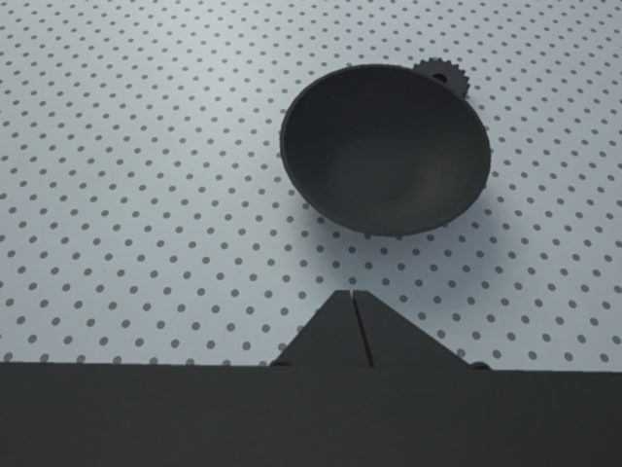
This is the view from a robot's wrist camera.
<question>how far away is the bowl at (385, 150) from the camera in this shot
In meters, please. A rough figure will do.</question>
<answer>approx. 0.28 m</answer>
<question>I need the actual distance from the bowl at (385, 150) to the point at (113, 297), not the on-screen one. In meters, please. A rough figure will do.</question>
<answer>approx. 0.21 m</answer>
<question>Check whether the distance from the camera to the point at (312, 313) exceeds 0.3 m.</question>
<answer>no</answer>
